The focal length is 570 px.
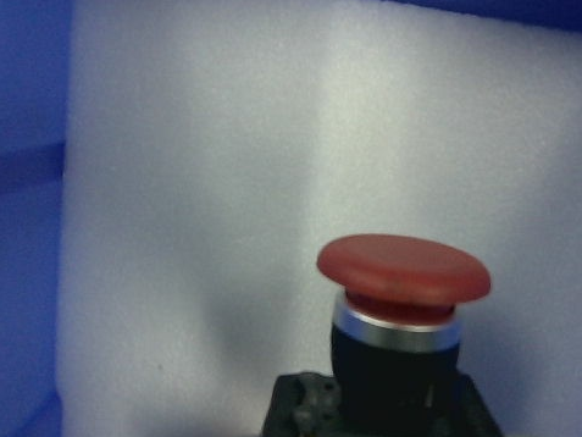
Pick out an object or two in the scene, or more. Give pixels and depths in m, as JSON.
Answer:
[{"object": "red button", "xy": [403, 269], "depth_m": 0.136}]

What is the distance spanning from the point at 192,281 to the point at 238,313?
17 mm

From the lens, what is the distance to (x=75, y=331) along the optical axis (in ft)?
0.605

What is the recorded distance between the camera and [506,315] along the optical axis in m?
0.165

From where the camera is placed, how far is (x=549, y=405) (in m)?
0.169

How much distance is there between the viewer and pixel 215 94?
16.3cm

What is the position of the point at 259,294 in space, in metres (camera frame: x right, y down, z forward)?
(-0.010, 0.023, 0.175)

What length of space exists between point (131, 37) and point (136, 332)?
3.51 inches

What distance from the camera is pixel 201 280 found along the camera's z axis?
0.578ft

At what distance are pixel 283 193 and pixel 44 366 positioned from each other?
91 millimetres

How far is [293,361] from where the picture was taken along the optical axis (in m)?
0.179

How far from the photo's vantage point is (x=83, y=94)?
0.547ft

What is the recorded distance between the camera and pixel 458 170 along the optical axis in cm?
15.8

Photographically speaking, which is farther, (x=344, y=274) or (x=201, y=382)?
(x=201, y=382)

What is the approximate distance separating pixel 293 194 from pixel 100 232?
6.0 cm

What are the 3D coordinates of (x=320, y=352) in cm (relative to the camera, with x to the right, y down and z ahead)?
(0.9, 4.1, 17.7)

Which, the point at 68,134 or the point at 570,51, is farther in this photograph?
the point at 68,134

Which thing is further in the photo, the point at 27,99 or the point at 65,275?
the point at 65,275
